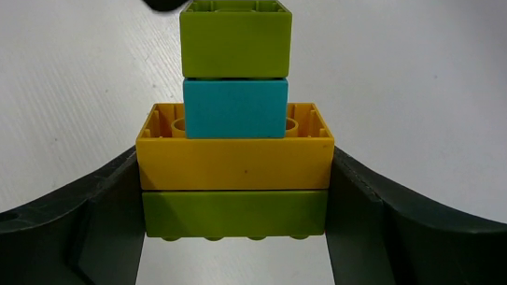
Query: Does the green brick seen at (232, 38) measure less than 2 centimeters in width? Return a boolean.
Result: false
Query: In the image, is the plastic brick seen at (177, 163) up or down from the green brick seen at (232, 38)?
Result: down
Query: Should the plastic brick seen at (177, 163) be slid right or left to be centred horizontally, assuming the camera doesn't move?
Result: right
